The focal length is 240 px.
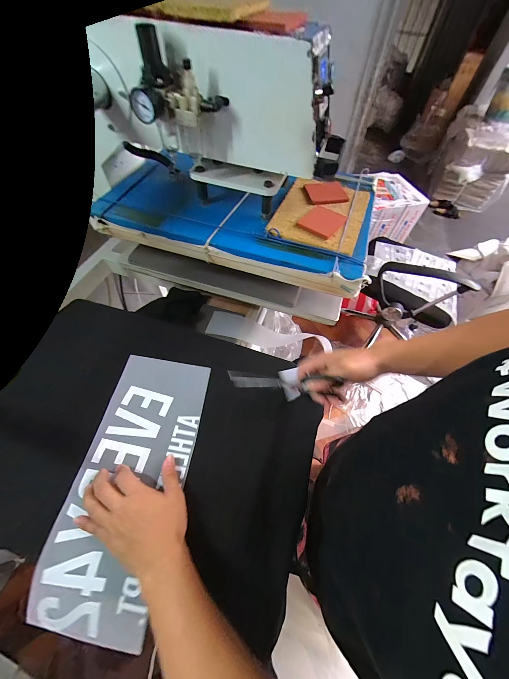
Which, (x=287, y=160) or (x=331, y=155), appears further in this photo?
(x=331, y=155)

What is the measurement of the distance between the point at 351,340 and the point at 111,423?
1.576 meters

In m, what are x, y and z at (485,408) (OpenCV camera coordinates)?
(0.181, 0.054, 0.186)

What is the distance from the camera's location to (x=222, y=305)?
685mm

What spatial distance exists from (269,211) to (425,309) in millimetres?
906

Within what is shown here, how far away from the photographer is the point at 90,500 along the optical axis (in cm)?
33.5

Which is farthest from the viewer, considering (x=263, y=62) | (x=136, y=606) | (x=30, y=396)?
(x=30, y=396)

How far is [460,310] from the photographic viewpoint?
1.665 m

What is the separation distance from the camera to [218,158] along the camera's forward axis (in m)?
0.477

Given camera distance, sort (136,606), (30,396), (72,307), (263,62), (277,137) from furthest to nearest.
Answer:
(72,307), (30,396), (277,137), (263,62), (136,606)

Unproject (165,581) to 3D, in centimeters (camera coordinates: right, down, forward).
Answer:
(-9.8, 26.6, 26.4)

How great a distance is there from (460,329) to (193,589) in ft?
1.525

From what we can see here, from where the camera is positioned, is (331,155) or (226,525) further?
(331,155)

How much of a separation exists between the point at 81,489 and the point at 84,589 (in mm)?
118

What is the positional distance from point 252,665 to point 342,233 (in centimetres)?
62.1

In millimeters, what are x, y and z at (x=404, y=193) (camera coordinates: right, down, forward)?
(888, -855, 1439)

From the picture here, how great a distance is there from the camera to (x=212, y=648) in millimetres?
218

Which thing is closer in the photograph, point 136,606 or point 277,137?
point 136,606

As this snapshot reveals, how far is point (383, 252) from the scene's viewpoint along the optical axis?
1312 mm

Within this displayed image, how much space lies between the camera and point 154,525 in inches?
11.90

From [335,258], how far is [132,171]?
56.7 centimetres

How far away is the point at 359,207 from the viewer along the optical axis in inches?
22.10

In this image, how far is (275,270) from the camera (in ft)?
1.619
